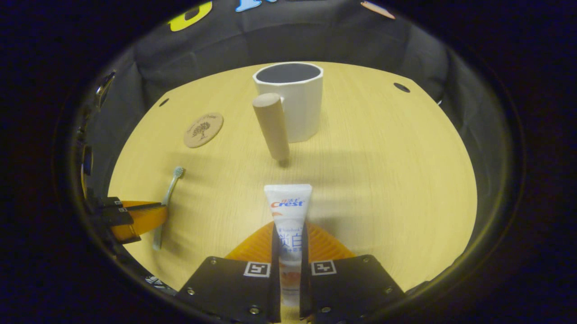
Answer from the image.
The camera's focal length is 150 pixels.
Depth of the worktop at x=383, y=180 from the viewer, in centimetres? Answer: 15.1 cm.
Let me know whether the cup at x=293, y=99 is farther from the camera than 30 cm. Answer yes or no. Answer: No.
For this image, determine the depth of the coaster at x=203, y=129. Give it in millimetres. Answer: 217 mm.
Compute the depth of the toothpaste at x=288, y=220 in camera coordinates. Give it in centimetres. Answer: 13.3 cm.
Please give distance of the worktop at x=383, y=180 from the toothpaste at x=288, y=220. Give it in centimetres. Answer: 12.5 cm.
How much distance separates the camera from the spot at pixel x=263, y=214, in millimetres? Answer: 149 mm.
